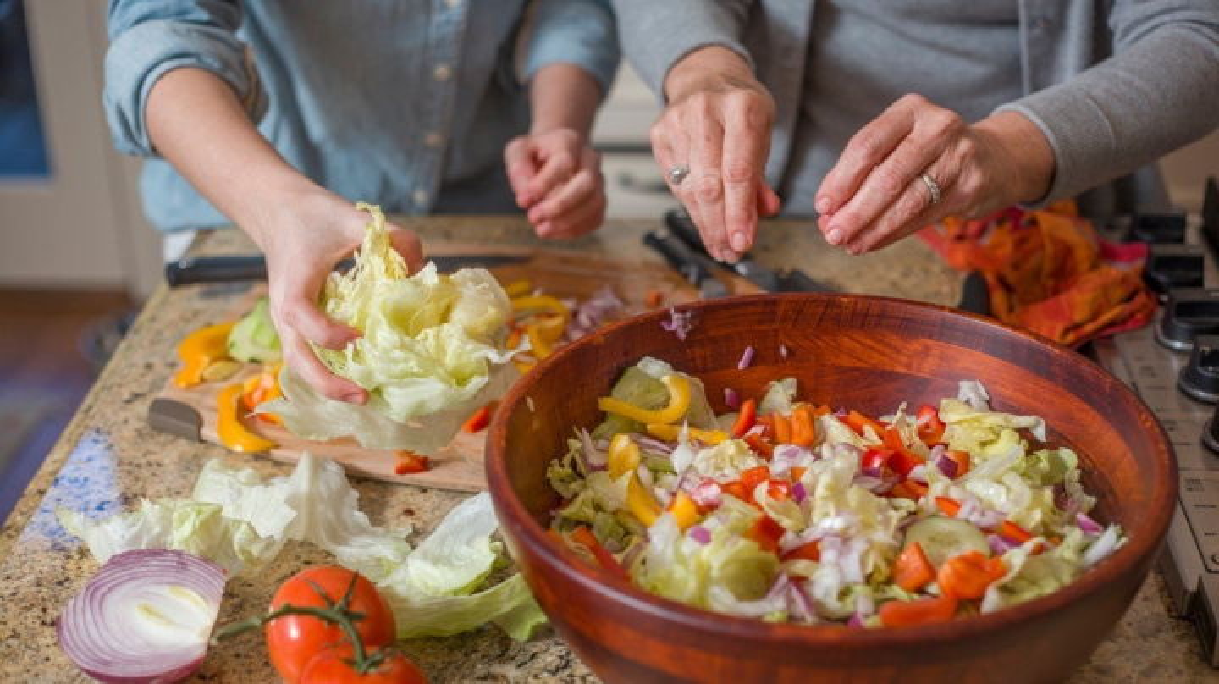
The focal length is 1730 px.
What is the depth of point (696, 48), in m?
1.220
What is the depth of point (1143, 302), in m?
1.171
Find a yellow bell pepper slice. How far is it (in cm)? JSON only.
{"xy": [656, 415], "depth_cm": 96.2}
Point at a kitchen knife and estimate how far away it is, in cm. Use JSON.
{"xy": [258, 268], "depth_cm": 127.0}
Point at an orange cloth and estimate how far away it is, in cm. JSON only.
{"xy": [1050, 271], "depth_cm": 122.3}
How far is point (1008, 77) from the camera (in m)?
1.313
